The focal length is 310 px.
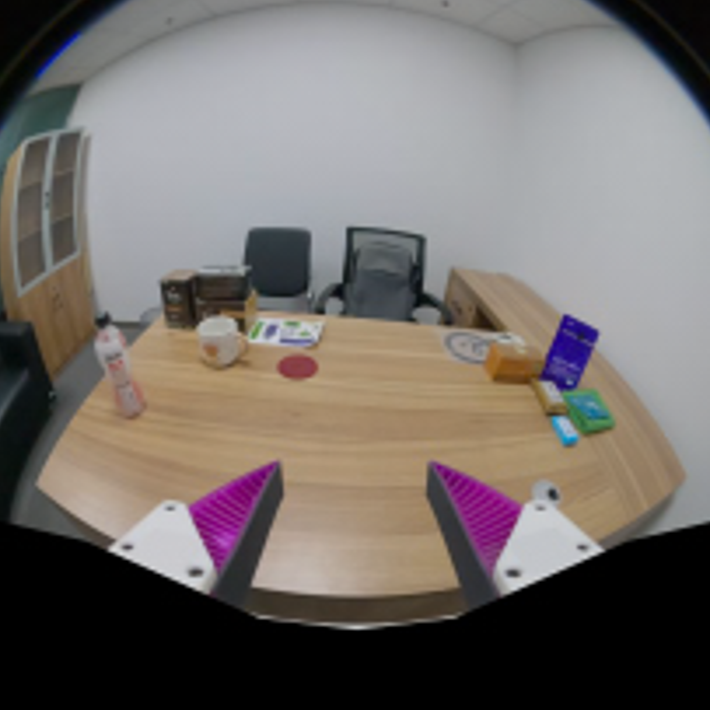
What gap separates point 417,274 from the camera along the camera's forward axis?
1.48 m

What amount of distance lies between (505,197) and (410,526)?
2.05 metres

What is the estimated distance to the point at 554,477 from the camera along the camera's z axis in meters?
0.46

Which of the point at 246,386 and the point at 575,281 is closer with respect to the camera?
the point at 246,386

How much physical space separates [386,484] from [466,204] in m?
1.85

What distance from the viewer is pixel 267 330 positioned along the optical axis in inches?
31.75

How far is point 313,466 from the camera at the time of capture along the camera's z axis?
46.5 centimetres

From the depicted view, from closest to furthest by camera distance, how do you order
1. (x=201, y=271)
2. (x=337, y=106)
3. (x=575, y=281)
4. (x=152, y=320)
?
(x=201, y=271) < (x=575, y=281) < (x=337, y=106) < (x=152, y=320)

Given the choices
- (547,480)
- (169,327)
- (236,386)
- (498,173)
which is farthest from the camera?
(498,173)

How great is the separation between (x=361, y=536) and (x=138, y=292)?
2.43 m

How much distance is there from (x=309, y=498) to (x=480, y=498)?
36.0 cm

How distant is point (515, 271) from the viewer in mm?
1672

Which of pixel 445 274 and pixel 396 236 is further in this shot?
pixel 445 274

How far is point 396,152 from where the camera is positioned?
153.0 centimetres

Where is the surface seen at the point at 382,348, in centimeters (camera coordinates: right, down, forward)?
(7.2, -1.8, 79.0)

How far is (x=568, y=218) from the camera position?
1.12m

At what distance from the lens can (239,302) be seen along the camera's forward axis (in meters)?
0.71

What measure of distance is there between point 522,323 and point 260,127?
1.78m

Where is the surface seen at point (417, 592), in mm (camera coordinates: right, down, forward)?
(80, 305, 295)

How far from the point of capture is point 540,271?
141.4 centimetres

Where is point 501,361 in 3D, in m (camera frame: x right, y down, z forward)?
(0.354, 0.017, 0.680)

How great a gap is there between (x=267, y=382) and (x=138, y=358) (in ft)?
1.21

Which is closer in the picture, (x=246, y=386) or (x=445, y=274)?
(x=246, y=386)
